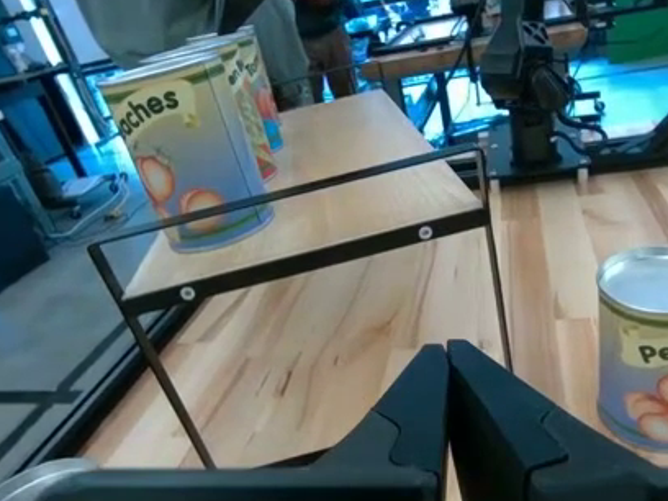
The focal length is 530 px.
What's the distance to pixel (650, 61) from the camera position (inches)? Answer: I'd say 130.8 inches.
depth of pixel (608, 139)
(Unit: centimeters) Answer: Looks like 64.7 centimeters.
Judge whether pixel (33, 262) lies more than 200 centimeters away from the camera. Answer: yes
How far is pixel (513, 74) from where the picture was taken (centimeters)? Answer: It's about 58.6 centimeters away.
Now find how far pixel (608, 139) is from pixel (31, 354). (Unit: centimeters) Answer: 235.3 centimeters
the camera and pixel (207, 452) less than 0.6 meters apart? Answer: yes
